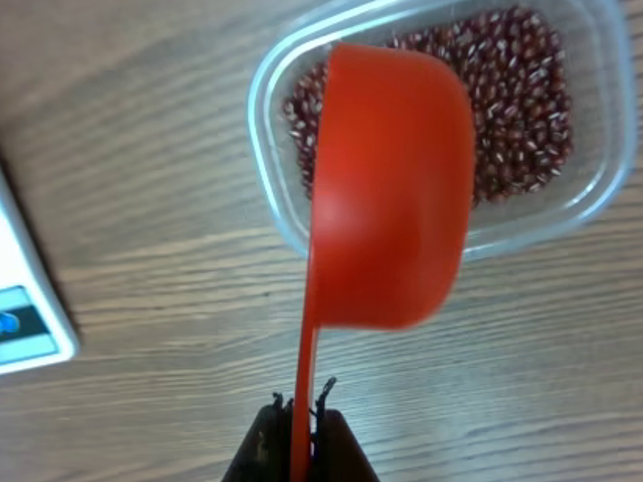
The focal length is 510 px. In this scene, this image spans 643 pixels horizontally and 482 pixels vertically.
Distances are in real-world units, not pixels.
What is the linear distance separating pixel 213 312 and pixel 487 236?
187 millimetres

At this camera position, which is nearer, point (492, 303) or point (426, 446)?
point (492, 303)

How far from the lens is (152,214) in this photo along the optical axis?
0.32 m

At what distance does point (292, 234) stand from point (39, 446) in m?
0.30

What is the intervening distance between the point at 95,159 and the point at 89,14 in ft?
0.28

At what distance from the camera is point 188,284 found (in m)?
0.33

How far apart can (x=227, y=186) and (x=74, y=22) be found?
12.9 centimetres

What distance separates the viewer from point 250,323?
334mm

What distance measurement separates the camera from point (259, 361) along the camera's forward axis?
0.34m

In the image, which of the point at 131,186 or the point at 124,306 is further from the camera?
the point at 124,306

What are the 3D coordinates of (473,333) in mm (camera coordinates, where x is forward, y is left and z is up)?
(318, -95, -58)

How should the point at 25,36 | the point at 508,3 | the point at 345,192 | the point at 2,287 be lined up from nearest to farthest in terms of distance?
the point at 345,192, the point at 508,3, the point at 25,36, the point at 2,287

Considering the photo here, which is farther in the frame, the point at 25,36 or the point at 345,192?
the point at 25,36

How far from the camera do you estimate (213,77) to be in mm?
292

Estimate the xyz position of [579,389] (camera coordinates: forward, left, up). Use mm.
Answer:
(320, -164, -94)

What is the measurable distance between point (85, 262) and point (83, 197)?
0.148 feet

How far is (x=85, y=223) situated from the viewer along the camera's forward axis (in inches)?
12.91

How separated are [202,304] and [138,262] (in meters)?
0.05

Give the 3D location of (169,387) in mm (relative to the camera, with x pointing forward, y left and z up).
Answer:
(357, 108, -104)

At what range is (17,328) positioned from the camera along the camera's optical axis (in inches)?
13.21

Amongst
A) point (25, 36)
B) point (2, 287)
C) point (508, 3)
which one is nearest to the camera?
point (508, 3)

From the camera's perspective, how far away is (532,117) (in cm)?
24.5

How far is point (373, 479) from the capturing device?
6.6 cm
